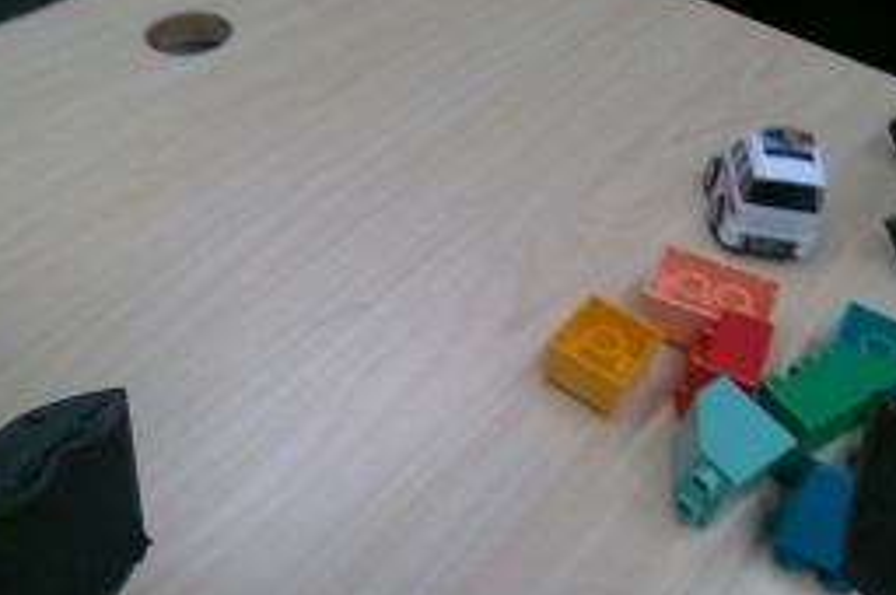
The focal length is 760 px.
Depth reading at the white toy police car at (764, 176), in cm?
Its depth is about 31.1cm.

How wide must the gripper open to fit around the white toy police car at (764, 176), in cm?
4.8cm or so.

